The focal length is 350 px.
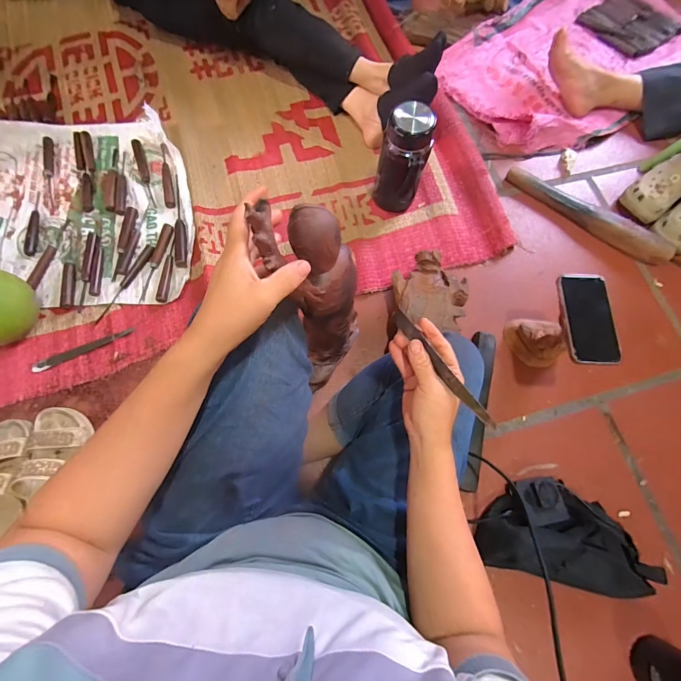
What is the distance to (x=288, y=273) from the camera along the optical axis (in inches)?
11.98

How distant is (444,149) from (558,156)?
0.931 ft

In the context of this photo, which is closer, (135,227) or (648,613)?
(648,613)

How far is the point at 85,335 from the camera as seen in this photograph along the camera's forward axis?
2.279 ft

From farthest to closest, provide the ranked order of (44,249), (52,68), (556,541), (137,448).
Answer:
(52,68), (44,249), (556,541), (137,448)

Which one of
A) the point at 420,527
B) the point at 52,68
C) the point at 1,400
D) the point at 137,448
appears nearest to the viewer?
the point at 137,448

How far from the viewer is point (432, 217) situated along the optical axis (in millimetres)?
803

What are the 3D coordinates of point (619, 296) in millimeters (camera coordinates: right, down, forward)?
(614, -97, 761)

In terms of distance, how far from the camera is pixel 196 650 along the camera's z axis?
0.200 metres

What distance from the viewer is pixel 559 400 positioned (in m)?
0.683

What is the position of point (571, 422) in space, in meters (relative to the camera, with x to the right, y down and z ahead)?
(0.444, 0.157, 0.667)

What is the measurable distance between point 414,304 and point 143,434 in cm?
49.2

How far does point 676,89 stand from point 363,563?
1.272 metres

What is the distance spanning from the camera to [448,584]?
13.33 inches

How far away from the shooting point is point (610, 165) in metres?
0.869

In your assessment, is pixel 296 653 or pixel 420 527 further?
pixel 420 527

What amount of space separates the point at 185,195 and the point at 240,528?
2.329ft

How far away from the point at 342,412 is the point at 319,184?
0.566m

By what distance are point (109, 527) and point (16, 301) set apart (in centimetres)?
56.2

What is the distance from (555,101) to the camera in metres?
0.896

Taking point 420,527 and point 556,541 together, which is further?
point 556,541

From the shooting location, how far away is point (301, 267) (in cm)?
31.5

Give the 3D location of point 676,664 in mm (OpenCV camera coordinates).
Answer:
(486, 469, 501)
